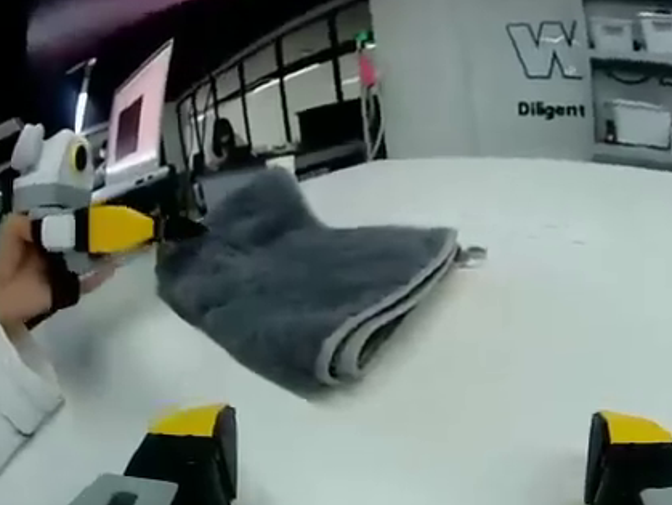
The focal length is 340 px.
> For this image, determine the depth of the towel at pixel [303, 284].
0.245 m
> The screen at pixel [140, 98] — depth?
0.565 m
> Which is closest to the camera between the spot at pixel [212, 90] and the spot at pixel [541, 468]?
The spot at pixel [541, 468]
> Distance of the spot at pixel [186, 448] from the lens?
0.077 m
